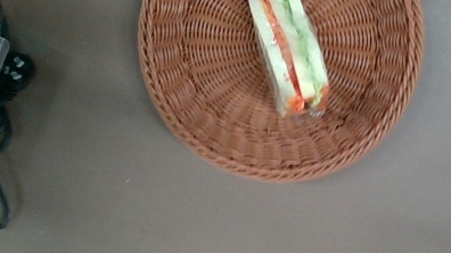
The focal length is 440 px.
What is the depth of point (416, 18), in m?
0.443
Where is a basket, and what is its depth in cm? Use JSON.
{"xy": [197, 100], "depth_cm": 50.3}
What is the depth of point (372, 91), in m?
0.496
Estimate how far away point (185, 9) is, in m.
0.485
